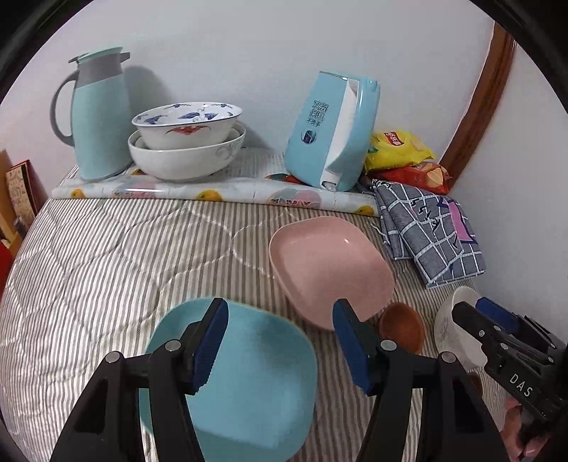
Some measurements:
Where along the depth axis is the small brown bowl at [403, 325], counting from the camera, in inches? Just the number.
8.8

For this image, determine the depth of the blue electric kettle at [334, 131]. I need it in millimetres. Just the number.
283

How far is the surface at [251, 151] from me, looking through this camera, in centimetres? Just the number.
42.2

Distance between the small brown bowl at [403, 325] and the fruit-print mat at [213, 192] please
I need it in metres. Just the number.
0.305

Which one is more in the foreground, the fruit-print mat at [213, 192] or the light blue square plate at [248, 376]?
light blue square plate

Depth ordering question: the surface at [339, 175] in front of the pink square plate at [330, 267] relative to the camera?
No.

